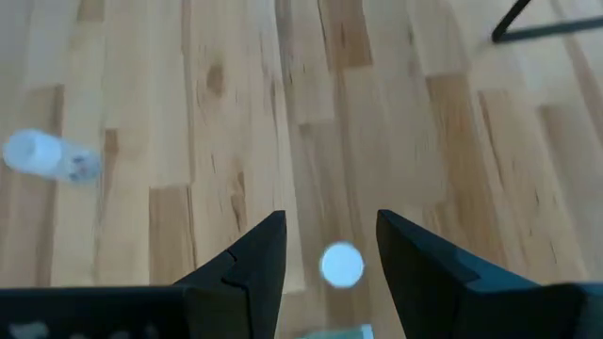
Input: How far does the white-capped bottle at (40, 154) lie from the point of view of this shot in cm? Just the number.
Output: 22.3
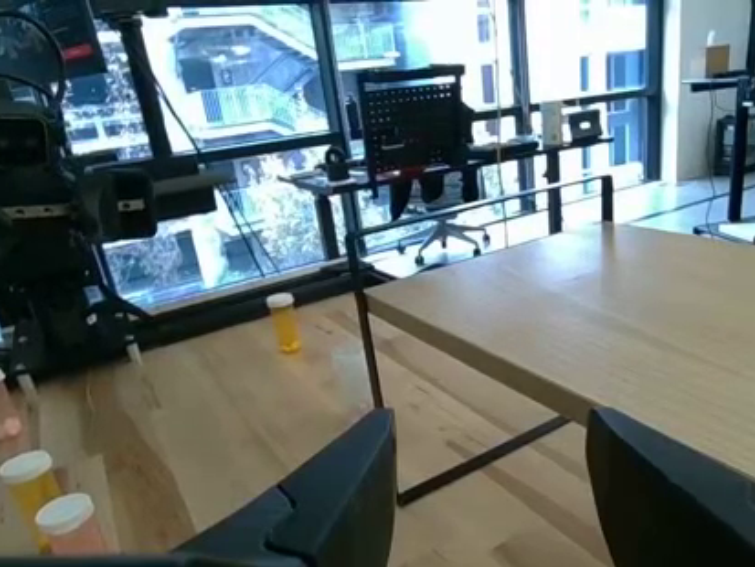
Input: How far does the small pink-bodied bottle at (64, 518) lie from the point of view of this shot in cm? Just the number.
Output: 30.3
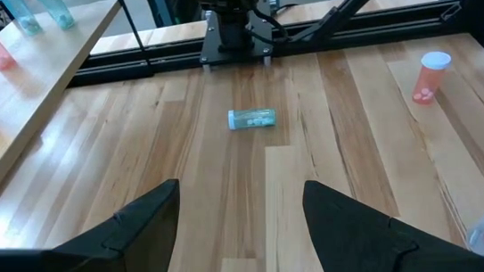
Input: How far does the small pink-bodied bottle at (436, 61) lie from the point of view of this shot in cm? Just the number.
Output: 33.1
